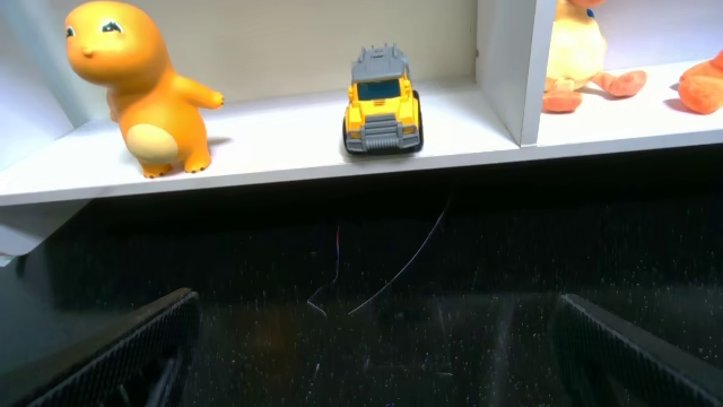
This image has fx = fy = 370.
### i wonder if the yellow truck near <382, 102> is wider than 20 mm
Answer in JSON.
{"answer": true}

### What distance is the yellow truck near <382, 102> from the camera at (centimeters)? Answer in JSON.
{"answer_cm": 27.0}

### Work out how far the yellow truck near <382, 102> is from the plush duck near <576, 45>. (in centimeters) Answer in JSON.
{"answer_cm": 18.2}

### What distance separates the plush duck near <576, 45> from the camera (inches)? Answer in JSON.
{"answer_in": 12.1}

